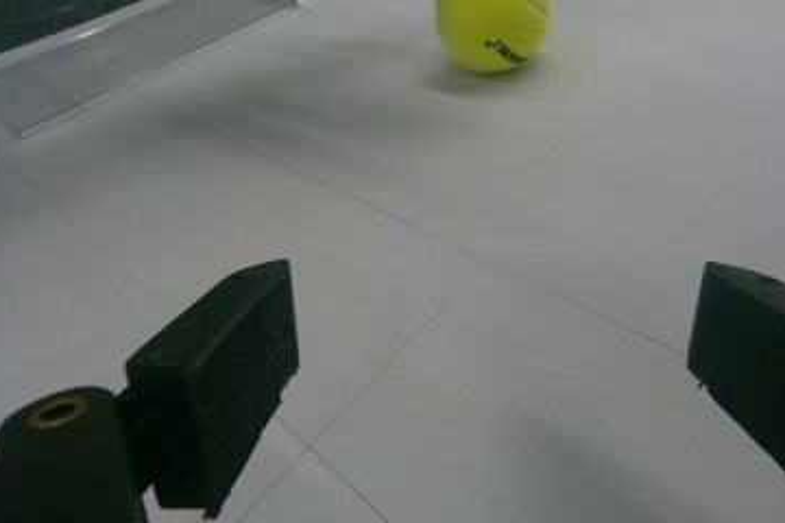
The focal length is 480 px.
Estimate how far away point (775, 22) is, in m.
0.299
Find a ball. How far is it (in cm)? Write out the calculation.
Pixel: (493, 33)
Endpoints: (439, 37), (544, 37)
Apparent size = 544 − 439 = 105 px
True size ≈ 6.0 cm
Distance from the camera = focal length × true size ÷ apparent size = 480 × 6.0 ÷ 105 = 27.4 cm
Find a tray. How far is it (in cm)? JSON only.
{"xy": [107, 55], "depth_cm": 40.5}
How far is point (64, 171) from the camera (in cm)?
28.3
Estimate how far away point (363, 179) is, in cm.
24.0
